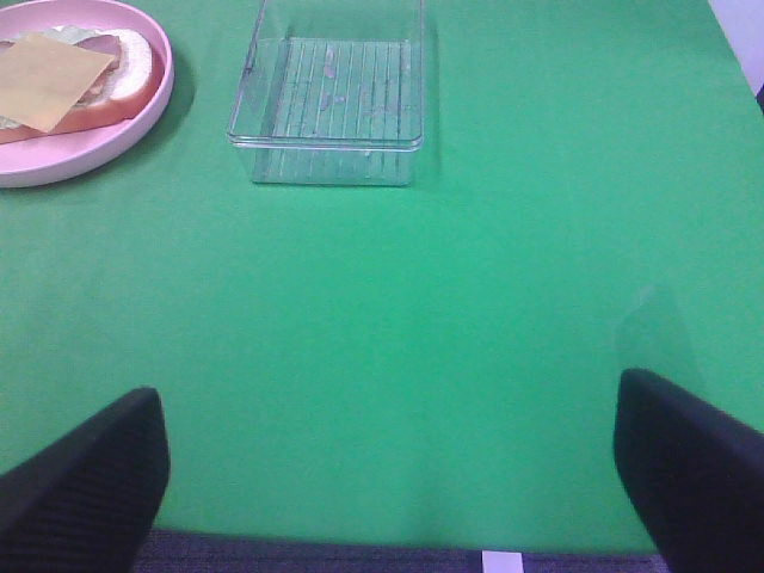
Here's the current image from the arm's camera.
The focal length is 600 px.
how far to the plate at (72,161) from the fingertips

Around 37.5 cm

